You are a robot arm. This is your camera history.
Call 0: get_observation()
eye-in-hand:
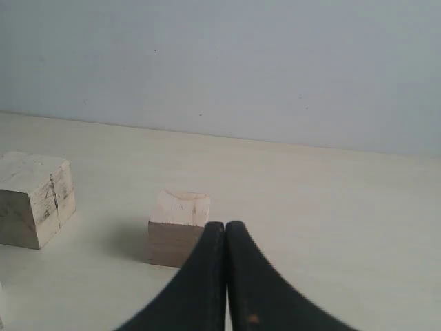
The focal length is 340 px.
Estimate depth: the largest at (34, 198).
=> About 37.0 cm.
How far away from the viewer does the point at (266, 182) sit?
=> Around 56.8 cm.
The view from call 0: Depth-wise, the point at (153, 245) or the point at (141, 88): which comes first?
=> It's the point at (153, 245).
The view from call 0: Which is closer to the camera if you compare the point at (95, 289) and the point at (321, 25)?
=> The point at (95, 289) is closer.
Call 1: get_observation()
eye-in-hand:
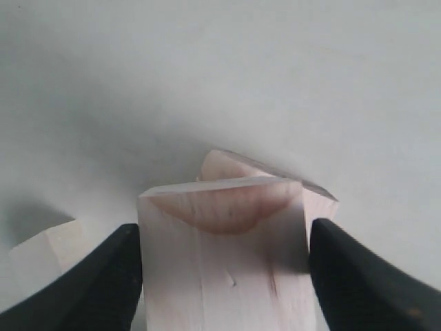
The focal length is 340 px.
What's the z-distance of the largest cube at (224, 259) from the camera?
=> Close to 11.1 cm.
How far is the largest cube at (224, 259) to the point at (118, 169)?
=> The distance is about 20.6 cm.
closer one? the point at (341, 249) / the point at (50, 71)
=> The point at (341, 249) is the nearer one.
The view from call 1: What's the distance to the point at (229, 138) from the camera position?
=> It's roughly 27.8 cm from the lens.
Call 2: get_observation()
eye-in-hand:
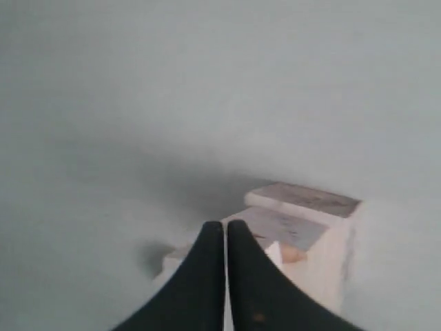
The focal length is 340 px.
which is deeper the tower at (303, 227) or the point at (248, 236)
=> The tower at (303, 227) is the more distant one.
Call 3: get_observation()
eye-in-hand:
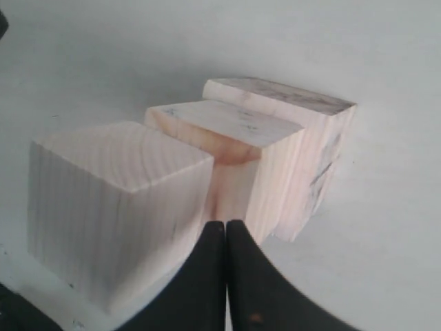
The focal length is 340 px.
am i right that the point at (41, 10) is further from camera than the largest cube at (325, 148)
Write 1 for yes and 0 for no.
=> 1
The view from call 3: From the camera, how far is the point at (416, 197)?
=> Close to 23.4 cm.
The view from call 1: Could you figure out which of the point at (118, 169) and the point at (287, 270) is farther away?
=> My answer is the point at (118, 169).
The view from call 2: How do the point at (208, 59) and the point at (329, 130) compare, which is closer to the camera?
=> Going with the point at (329, 130).
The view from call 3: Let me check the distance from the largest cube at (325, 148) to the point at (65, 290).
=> Approximately 43.8 cm.
